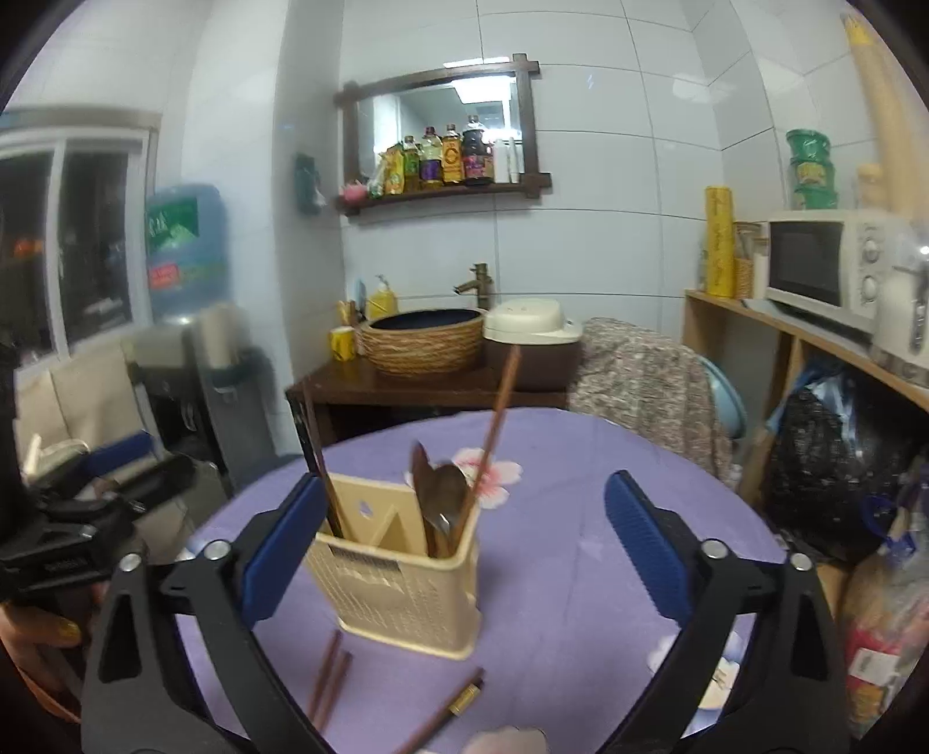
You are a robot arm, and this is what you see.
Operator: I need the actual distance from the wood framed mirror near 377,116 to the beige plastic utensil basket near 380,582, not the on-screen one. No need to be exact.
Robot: 1.45m
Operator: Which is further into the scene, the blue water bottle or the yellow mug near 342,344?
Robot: the yellow mug
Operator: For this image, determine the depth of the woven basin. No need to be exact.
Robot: 0.88m
